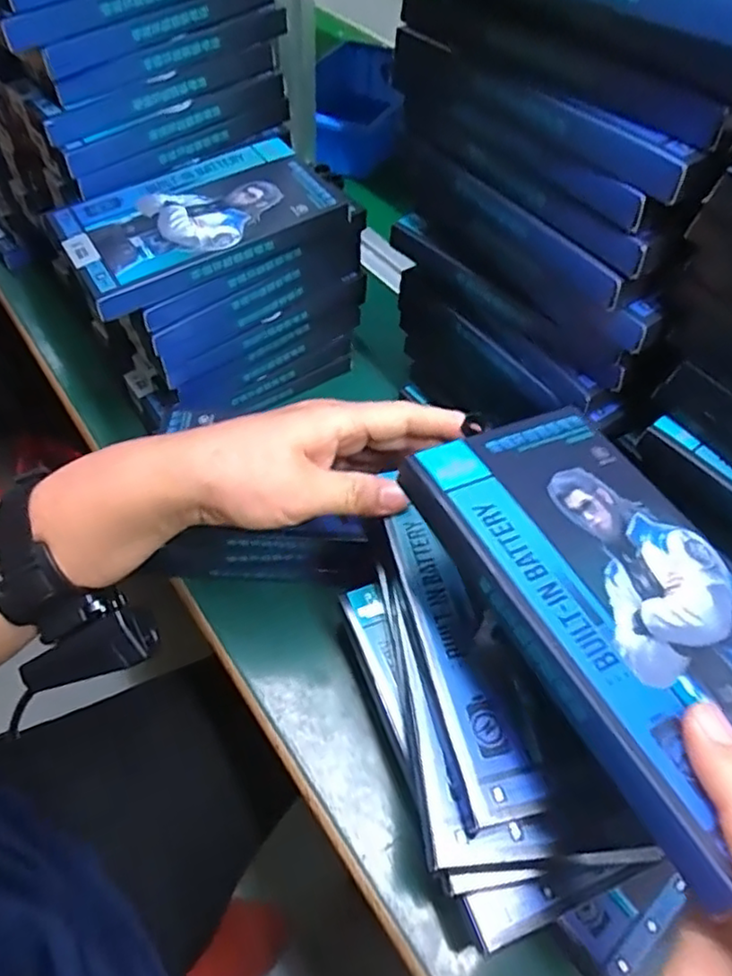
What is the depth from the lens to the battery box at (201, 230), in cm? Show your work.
Edges: (77, 279), (336, 187)
True size across the line of sight ≈ 17.4 cm
Size in the image = √((336 - 77)² + (279 - 187)²) = 275 px
Focal length ≈ 640 px
Depth = focal length · true size / size in the image = 640 · 17.4 / 275 = 40.5 cm
